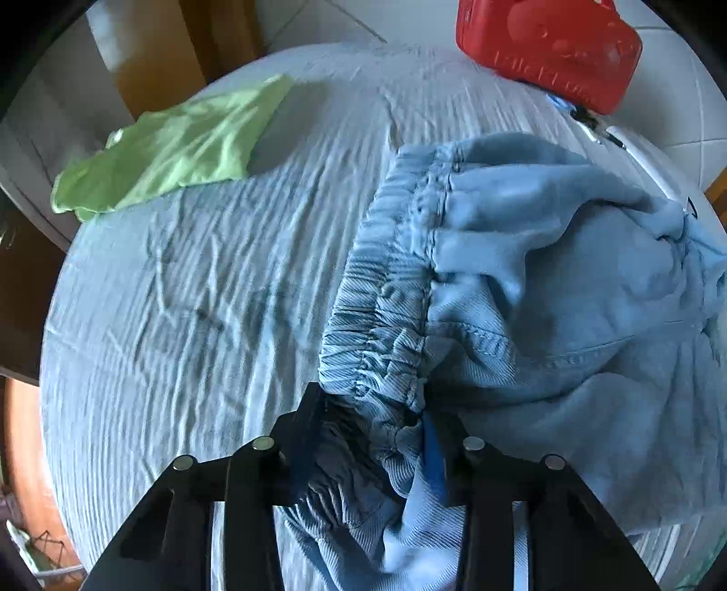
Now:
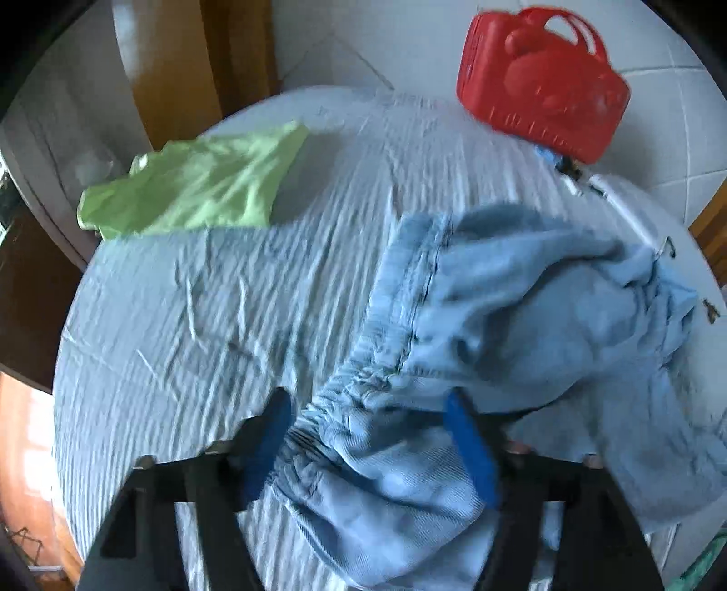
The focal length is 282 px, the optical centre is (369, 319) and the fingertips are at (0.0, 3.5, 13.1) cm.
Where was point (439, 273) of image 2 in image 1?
[456, 192]
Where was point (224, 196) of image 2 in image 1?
[198, 152]
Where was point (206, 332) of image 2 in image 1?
[175, 302]
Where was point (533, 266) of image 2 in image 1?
[565, 199]
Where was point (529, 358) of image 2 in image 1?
[570, 312]
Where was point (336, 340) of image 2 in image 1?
[325, 297]
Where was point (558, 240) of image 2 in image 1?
[588, 174]
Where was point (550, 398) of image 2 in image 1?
[599, 360]
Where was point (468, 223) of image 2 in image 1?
[480, 153]
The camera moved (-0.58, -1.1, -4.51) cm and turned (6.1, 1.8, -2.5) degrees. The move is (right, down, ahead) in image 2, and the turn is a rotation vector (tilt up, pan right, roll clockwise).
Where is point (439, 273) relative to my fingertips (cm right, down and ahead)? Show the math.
Same point in image 1: (456, 192)
Lens distortion: too large to triangulate
Depth by eye ≈ 19.0 cm
Right of the camera = (x − centre x) × depth ÷ focal length = (439 − 369) × 19.0 ÷ 282 = 4.7 cm
Down from the camera = (y − centre y) × depth ÷ focal length = (273 − 319) × 19.0 ÷ 282 = -3.1 cm
From the fingertips = (right, down, depth) − fingertips = (4.7, -3.1, 19.0) − (0.0, 3.5, 13.1) = (4.7, -6.6, 5.9) cm
Between the fingers? no
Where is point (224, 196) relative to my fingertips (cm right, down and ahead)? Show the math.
Same point in image 1: (198, 152)
Lens distortion: too large to triangulate
Depth by eye ≈ 24.3 cm
Right of the camera ≈ -14.9 cm
Down from the camera ≈ -12.6 cm
From the fingertips = (right, down, depth) − fingertips = (-14.9, -12.6, 24.3) − (0.0, 3.5, 13.1) = (-14.9, -16.1, 11.2) cm
Between the fingers? no
